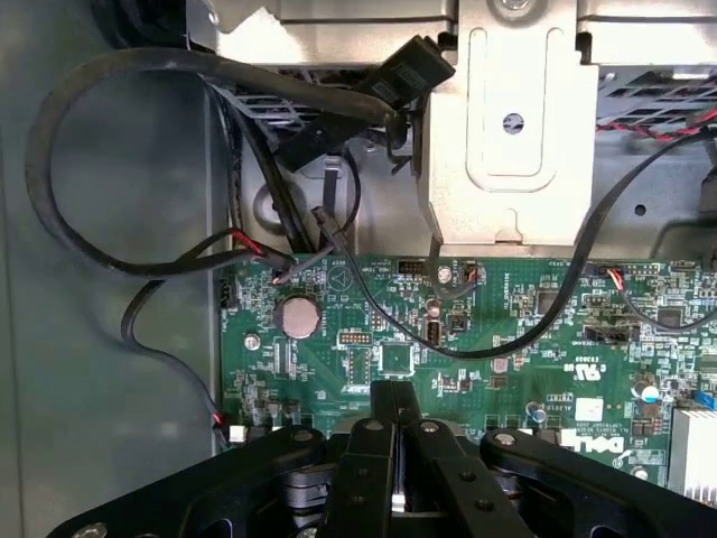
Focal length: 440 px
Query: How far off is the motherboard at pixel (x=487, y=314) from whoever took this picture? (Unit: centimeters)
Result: 21.9 cm.
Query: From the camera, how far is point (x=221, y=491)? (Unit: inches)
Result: 3.3 in.
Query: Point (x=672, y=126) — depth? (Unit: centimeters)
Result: Roughly 20.2 cm from the viewpoint.
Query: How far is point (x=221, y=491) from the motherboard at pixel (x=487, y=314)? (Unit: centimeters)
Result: Around 16.4 cm, point to point.
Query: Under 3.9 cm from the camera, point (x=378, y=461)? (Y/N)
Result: N
